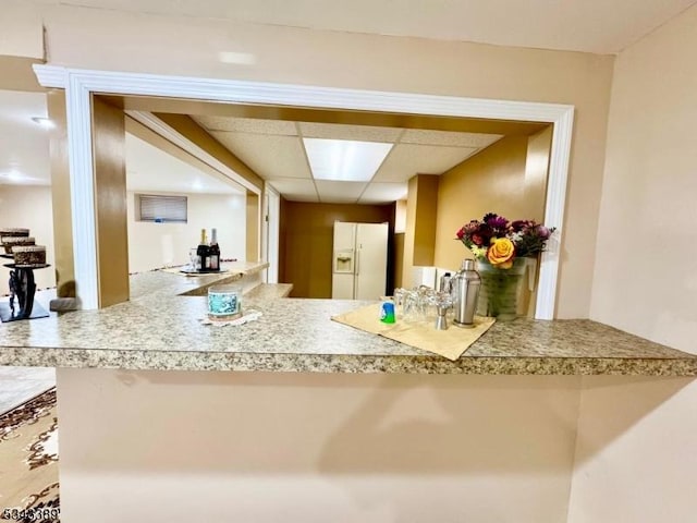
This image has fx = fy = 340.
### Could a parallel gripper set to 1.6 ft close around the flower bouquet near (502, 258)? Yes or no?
yes

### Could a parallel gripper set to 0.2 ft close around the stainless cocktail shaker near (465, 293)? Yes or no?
no

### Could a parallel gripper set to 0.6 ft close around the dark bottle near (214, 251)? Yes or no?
yes

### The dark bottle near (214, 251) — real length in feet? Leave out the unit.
1.0

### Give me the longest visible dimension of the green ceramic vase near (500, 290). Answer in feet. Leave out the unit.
0.7

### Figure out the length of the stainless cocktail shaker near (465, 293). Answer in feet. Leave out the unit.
0.8

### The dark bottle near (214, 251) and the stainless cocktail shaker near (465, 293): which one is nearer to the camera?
stainless cocktail shaker

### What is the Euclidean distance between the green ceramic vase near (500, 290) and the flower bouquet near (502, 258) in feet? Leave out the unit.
0.5

